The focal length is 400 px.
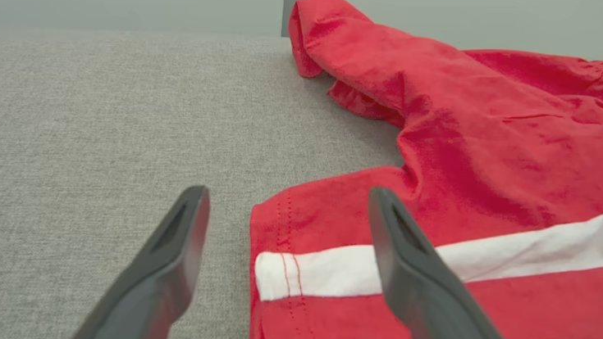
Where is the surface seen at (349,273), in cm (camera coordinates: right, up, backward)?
(1.9, -4.1, -15.7)

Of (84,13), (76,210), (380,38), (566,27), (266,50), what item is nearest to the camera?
(76,210)

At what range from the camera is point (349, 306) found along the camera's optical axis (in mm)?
152

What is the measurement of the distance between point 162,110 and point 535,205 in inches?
8.63

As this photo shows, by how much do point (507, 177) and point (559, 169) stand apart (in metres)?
0.037

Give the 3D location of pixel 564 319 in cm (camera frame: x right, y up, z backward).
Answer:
(10.7, -6.1, -16.4)

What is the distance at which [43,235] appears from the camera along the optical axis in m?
0.174

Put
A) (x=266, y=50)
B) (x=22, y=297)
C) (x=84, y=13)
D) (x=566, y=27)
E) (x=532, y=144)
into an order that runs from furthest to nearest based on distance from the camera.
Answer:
(x=566, y=27), (x=84, y=13), (x=266, y=50), (x=532, y=144), (x=22, y=297)

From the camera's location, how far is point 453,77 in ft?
0.729

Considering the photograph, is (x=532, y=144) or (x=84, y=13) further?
(x=84, y=13)

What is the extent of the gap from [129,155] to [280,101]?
11.0cm

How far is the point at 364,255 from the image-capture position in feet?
0.532

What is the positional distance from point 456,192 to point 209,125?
147 mm

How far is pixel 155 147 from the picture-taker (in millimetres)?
226

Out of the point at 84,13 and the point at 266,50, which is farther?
the point at 84,13

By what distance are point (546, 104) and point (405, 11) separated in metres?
0.499

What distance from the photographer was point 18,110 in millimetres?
240

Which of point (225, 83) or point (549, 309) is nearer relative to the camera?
point (549, 309)

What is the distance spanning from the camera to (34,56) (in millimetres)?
301

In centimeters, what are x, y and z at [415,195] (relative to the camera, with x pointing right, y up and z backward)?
(5.1, -1.2, -18.3)

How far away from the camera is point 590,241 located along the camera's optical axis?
18.3 cm

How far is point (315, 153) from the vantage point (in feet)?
0.786

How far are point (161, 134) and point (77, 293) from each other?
0.108 m
